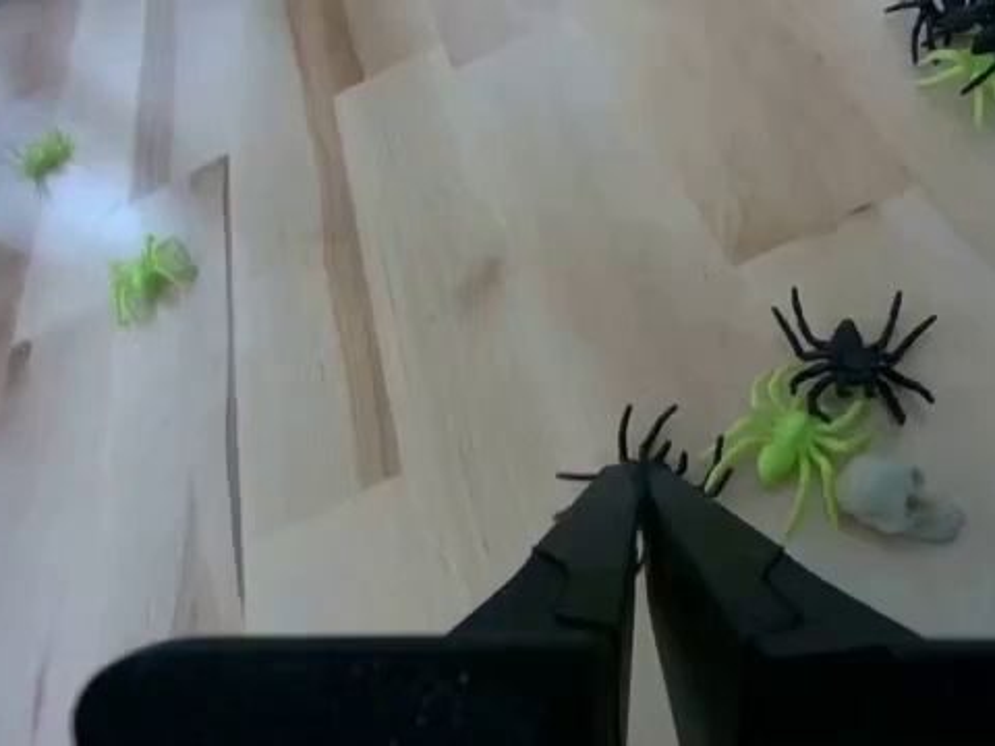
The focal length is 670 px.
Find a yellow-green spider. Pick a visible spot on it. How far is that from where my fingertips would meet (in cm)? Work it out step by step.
Where the fingertips would meet: pixel (640, 496), depth ≈ 11.0 cm
Yellow-green spider: pixel (44, 156), depth ≈ 28.1 cm
Forward = object depth − fingertip depth = 28.1 − 11.0 = 17.1 cm
Right of the fingertips ≈ -23.6 cm
Down from the fingertips ≈ -11.4 cm
Distance = √(forward² + right² + down²) = √(17.1² + (-23.6)² + (-11.4)²) = 31.3 cm
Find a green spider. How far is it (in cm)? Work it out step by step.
Location: (164, 270)
Opposite edges: (113, 301), (183, 249)
Size in pixels = √((183 − 113)² + (301 − 249)²) = 87 px
True size ≈ 2.7 cm
Depth = focal length × true size ÷ size in pixels = 670 × 2.7 ÷ 87 = 20.8 cm
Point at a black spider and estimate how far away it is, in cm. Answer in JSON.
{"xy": [850, 363], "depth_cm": 12.9}
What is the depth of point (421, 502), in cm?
14.7
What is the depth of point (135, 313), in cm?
21.2
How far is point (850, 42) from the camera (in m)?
0.172
